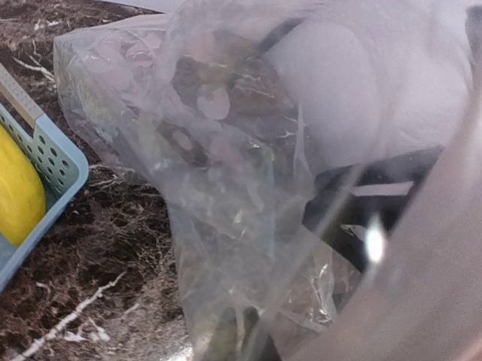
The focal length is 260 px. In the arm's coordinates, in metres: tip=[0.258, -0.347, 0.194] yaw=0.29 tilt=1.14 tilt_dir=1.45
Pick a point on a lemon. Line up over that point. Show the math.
Lemon: at (22, 193)
Going straight down, the gripper lands at: (117, 315)
Error right in the image ≈ -0.109 m
Error up in the image ≈ 0.071 m
Image right, in the arm's axes = (cos(yaw), sin(yaw)) = (cos(0.29), sin(0.29)) = (0.958, 0.286)
Image up, in the arm's axes = (-sin(yaw), cos(yaw)) = (-0.286, 0.958)
Move = error right × image right + error up × image up = -0.109 × (0.958, 0.286) + 0.071 × (-0.286, 0.958) = (-0.125, 0.037) m
New position = tip + move = (0.258, -0.347) + (-0.125, 0.037) = (0.133, -0.310) m
Distance to move = √((-0.125)² + 0.037²) = 0.130 m
Lined up before the move (within 0.02 m)? 0.130 ≥ 0.02, so no
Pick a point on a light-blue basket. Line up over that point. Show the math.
Light-blue basket: at (61, 163)
Going straight down, the gripper lands at: (117, 315)
Error right in the image ≈ -0.087 m
Error up in the image ≈ 0.101 m
Image right, in the arm's axes = (cos(yaw), sin(yaw)) = (cos(0.29), sin(0.29)) = (0.958, 0.286)
Image up, in the arm's axes = (-sin(yaw), cos(yaw)) = (-0.286, 0.958)
Move = error right × image right + error up × image up = -0.087 × (0.958, 0.286) + 0.101 × (-0.286, 0.958) = (-0.112, 0.072) m
New position = tip + move = (0.258, -0.347) + (-0.112, 0.072) = (0.146, -0.275) m
Distance to move = √((-0.112)² + 0.072²) = 0.133 m
Lined up before the move (within 0.02 m)? 0.133 ≥ 0.02, so no
